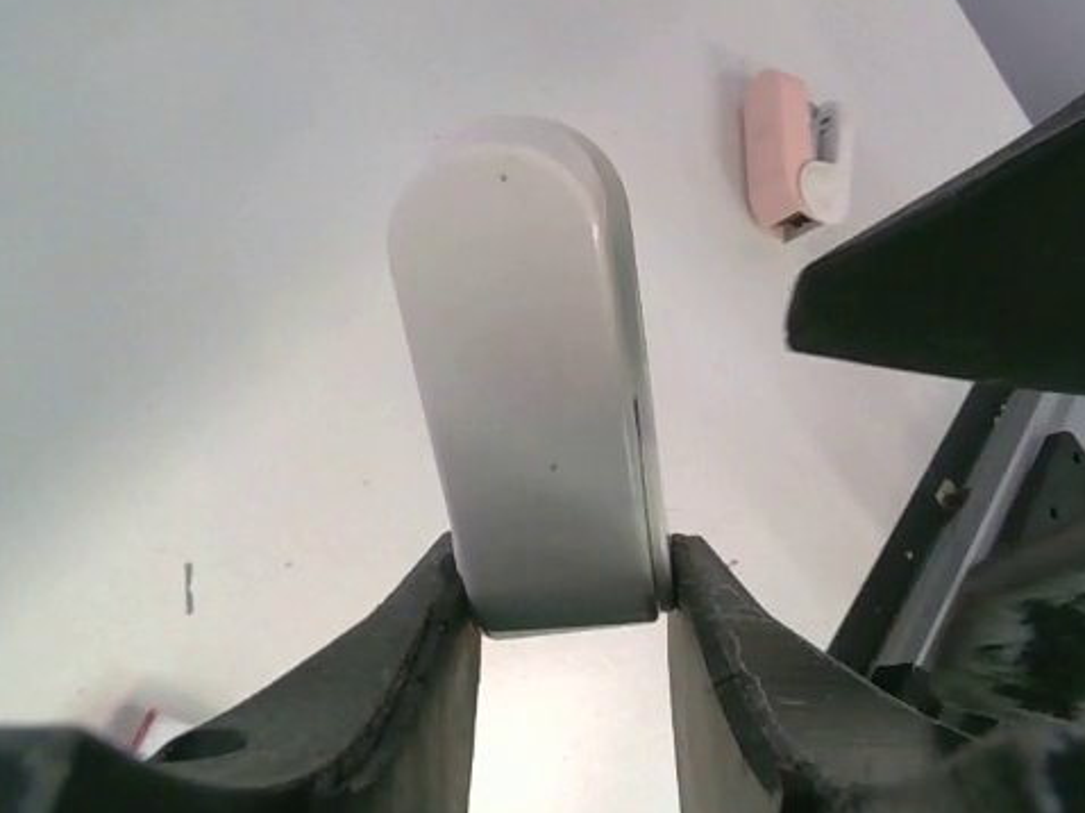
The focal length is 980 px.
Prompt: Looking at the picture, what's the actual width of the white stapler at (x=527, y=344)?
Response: 2.4 centimeters

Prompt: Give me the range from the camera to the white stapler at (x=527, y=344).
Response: 10.2 centimeters

